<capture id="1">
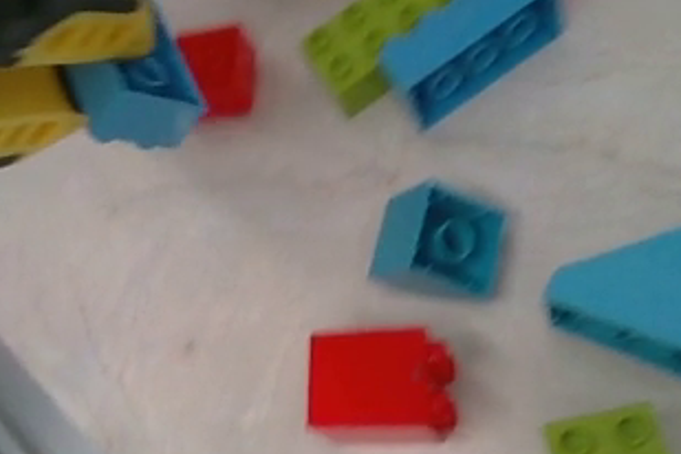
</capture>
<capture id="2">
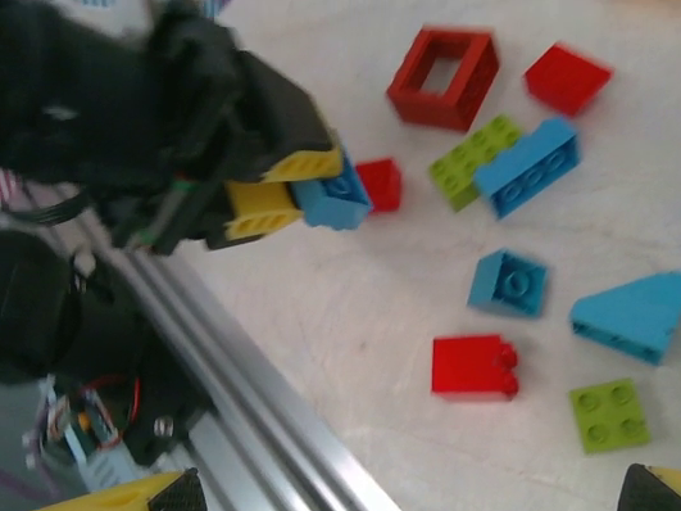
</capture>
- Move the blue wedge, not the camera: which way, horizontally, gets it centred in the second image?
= left
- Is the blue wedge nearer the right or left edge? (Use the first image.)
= right
